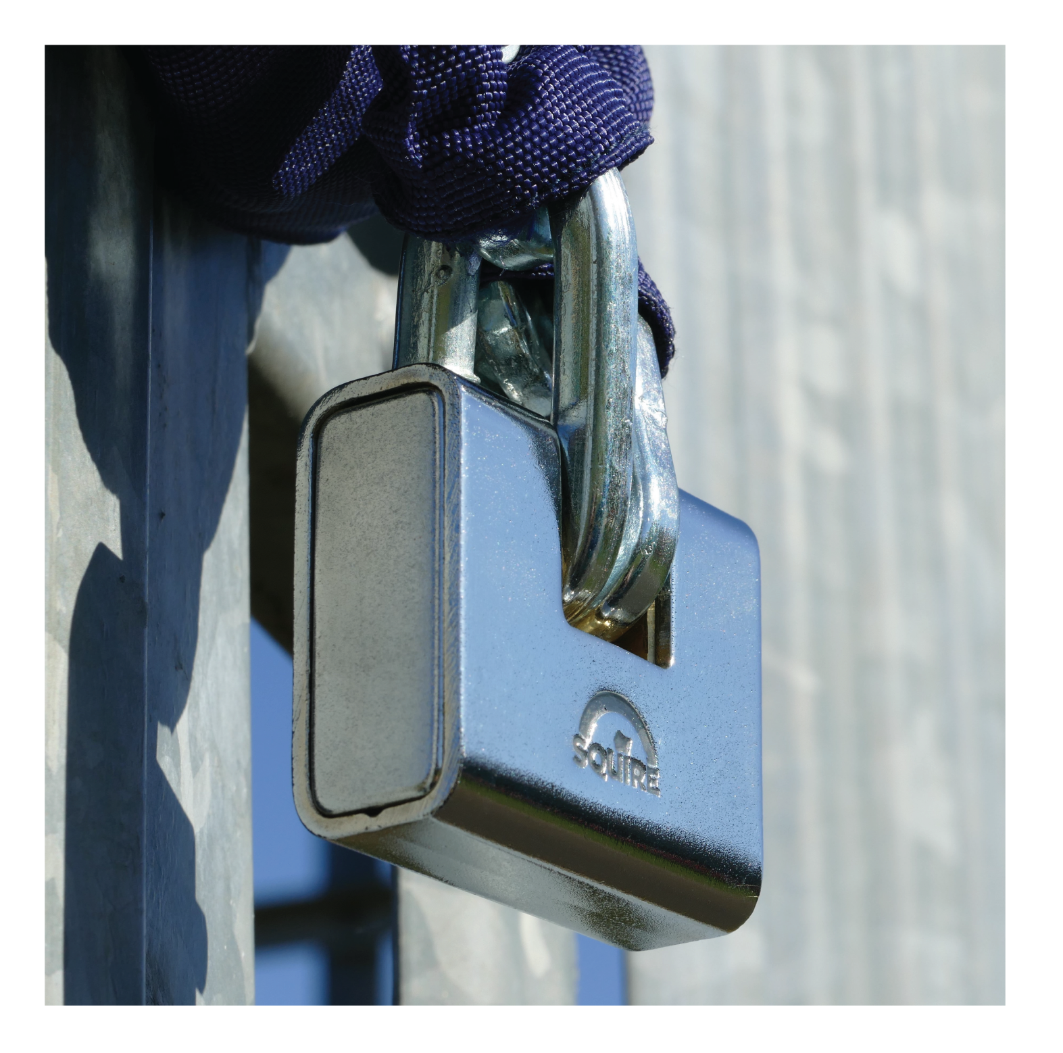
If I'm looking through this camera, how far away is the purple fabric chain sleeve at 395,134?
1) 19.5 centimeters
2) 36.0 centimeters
2) 36.0 centimeters
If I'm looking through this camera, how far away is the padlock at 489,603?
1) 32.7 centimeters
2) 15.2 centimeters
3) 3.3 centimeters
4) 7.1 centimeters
1) 32.7 centimeters
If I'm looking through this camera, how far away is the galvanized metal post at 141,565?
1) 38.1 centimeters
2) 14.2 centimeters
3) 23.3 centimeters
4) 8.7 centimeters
1) 38.1 centimeters
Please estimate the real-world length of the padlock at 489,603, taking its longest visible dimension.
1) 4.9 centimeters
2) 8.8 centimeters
2) 8.8 centimeters
